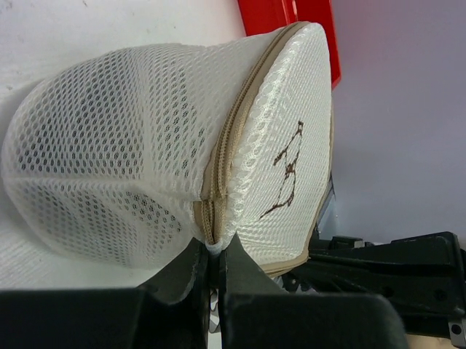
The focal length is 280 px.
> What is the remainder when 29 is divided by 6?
The remainder is 5.
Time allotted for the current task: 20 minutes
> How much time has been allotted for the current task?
The time allotted for the current task is 20 minutes.
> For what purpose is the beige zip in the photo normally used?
It is normally used to open and close the item to which it is attached.
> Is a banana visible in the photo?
No, there is no banana.
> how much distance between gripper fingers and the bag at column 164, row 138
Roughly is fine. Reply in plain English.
The straight-line distance between the gripper tips and the bag at column 164, row 138 is 5 cm.
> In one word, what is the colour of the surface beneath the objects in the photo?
White
